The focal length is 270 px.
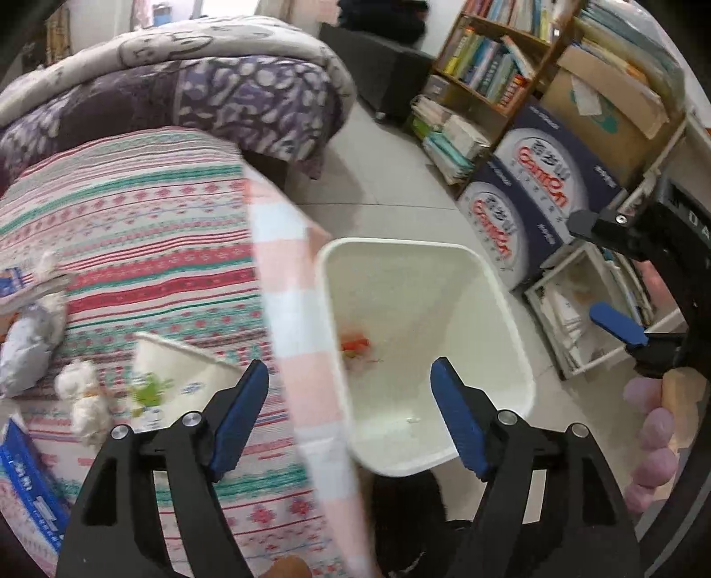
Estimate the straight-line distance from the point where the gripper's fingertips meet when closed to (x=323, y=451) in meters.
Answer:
0.087

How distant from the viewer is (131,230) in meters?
0.204

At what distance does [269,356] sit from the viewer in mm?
194

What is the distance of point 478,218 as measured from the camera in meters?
0.790

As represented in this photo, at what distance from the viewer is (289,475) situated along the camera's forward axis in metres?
0.154

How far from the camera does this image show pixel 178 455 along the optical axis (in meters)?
0.053

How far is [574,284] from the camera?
62.9cm

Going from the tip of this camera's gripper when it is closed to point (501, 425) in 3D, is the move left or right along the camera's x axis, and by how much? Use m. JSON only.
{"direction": "right", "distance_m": 0.044}

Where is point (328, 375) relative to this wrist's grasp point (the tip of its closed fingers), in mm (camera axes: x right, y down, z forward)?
(-16, 26, 69)

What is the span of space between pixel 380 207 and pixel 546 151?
51.3 centimetres

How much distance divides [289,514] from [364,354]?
0.341m

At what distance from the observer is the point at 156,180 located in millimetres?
239

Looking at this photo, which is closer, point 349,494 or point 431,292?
point 349,494

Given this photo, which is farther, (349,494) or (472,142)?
(472,142)

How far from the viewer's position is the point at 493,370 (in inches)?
11.84

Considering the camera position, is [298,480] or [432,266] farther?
[432,266]

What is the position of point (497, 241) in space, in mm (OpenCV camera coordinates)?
(448, -161, 737)

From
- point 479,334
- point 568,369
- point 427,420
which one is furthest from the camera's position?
point 568,369

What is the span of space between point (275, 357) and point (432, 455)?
14.8 cm

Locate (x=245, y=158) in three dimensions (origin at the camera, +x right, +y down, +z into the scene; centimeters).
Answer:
(-20.5, -26.5, 46.0)

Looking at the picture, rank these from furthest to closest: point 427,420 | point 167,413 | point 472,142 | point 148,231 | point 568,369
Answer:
point 472,142 → point 568,369 → point 427,420 → point 148,231 → point 167,413

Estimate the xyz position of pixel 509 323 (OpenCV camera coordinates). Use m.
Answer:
(0.189, 0.035, 0.285)

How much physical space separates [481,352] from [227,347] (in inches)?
11.77

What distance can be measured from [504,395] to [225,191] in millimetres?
400

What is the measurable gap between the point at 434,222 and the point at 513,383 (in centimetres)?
60.6

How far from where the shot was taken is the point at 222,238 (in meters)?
0.233

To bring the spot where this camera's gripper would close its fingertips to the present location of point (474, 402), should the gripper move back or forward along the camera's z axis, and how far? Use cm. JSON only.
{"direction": "back", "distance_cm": 5.2}
